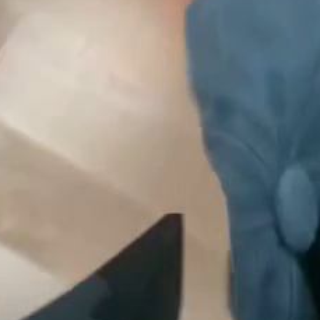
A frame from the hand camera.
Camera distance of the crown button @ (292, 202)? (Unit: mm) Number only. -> 111
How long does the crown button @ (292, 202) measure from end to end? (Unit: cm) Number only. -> 2.2
